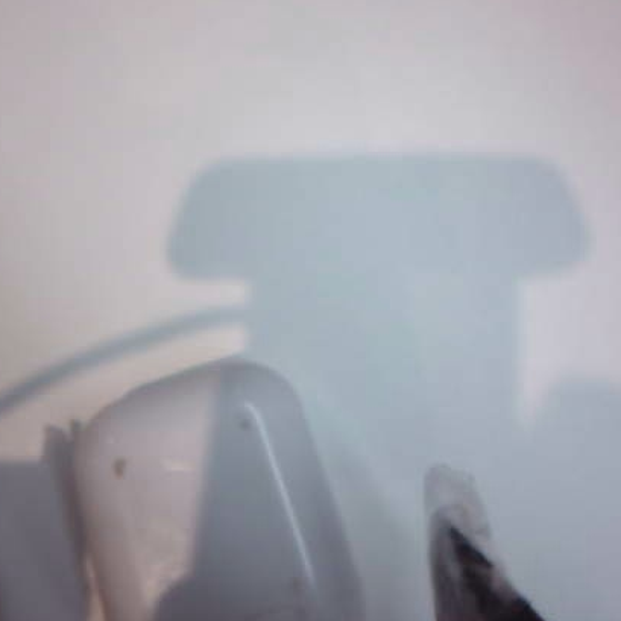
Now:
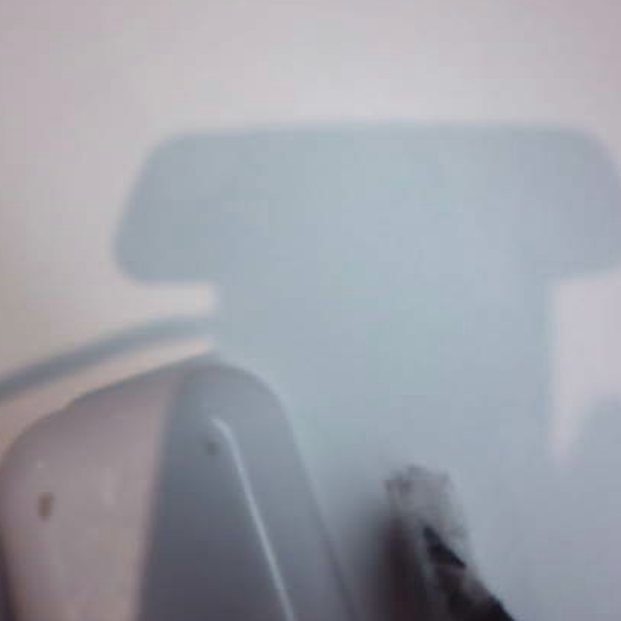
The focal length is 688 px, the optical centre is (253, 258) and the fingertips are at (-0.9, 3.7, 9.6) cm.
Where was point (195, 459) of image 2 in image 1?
[233, 434]
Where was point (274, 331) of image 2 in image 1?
[295, 326]
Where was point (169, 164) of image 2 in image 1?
[210, 187]
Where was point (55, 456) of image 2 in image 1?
[126, 430]
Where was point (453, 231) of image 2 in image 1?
[441, 247]
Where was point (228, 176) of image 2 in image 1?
[259, 197]
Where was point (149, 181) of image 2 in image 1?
[193, 200]
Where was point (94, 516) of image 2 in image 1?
[158, 477]
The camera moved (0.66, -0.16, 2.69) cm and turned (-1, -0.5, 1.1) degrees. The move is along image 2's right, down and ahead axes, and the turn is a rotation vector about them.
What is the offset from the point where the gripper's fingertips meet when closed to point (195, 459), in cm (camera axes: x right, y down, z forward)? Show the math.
Match in image 1: (233, 434)
Lens distortion: small
Without the rotation = (233, 434) rotated by (1, 0.5, -1.1) degrees = (242, 422)
Parallax in x = 242 − 195 = 47 px
Pixels from centre = 242 − 253 = -11 px
Depth = (focal length × move right − pixels from centre × move ahead) ÷ parallax = (688 × 0.66 − (-11) × 2.69) ÷ 47 = (454.08 − (-29.59)) ÷ 47 = 483.67 ÷ 47 = 10.3 cm
Right of the camera = (x − centre x) × depth ÷ focal length = (195 − 253) × 10.3 ÷ 688 = -0.9 cm
Down from the camera = (y − centre y) × depth ÷ focal length = (459 − 258) × 10.3 ÷ 688 = 3.0 cm
Offset = (right, down, depth) − fingertips = (-0.9, 3.0, 10.3) − (-0.9, 3.7, 9.6) = (0.0, -0.7, 0.7) cm
Between the fingers? maybe
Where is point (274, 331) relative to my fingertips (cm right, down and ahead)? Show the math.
Match in image 1: (295, 326)
Lens distortion: small
Without the rotation = (295, 326) rotated by (1, 0.5, -1.1) degrees = (302, 313)
Parallax in x = 302 − 274 = 28 px
Pixels from centre = 302 − 253 = 49 px
Depth = (focal length × move right − pixels from centre × move ahead) ÷ parallax = (688 × 0.66 − 49 × 2.69) ÷ 28 = (454.08 − 131.81) ÷ 28 = 322.27 ÷ 28 = 11.5 cm
Right of the camera = (x − centre x) × depth ÷ focal length = (274 − 253) × 11.5 ÷ 688 = 0.4 cm
Down from the camera = (y − centre y) × depth ÷ focal length = (331 − 258) × 11.5 ÷ 688 = 1.2 cm
Offset = (right, down, depth) − fingertips = (0.4, 1.2, 11.5) − (-0.9, 3.7, 9.6) = (1.3, -2.5, 1.9) cm
Between the fingers? no
